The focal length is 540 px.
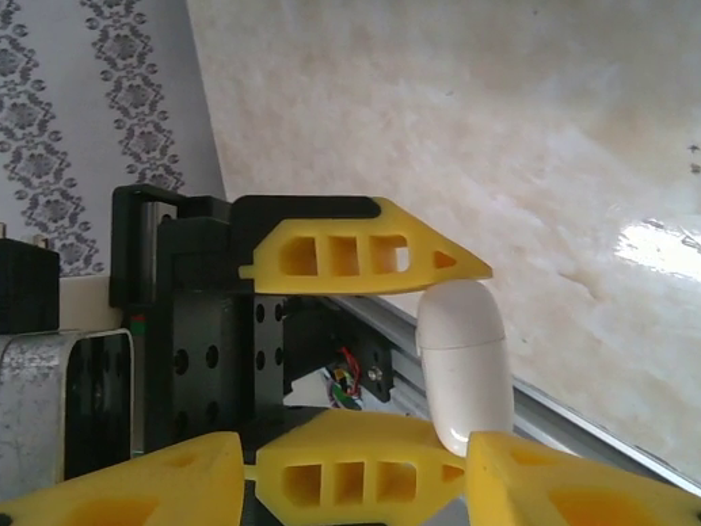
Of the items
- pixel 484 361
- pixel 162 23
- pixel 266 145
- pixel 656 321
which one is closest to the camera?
pixel 484 361

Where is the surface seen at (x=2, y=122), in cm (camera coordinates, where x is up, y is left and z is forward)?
(16.2, 40.3, 60.9)

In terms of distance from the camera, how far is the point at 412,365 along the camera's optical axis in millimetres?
454

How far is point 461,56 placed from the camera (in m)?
0.296

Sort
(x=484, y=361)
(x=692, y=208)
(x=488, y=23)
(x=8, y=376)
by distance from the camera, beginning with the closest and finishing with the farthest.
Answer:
(x=8, y=376), (x=484, y=361), (x=692, y=208), (x=488, y=23)

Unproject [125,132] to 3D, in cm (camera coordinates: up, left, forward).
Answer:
(16.9, 29.1, 68.6)

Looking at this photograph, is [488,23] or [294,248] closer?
[294,248]

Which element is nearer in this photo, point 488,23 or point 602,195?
point 602,195

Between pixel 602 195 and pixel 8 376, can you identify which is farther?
pixel 602 195

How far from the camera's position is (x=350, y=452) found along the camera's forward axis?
0.136m

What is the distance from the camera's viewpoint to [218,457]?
0.262ft

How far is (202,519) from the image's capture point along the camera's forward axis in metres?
0.072

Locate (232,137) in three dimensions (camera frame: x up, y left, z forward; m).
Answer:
(0.149, 0.140, 0.632)

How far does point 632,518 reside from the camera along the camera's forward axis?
0.067m

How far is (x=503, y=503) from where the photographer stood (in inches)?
2.84

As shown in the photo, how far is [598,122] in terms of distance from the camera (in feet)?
0.790

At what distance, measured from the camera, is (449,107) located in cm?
31.7

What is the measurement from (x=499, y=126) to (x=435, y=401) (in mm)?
200

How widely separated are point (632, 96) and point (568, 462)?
7.85 inches

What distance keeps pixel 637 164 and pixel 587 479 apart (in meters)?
0.199

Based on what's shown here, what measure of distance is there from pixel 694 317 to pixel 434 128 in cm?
17.8

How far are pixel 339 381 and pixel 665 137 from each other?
414mm

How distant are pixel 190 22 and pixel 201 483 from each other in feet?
2.396
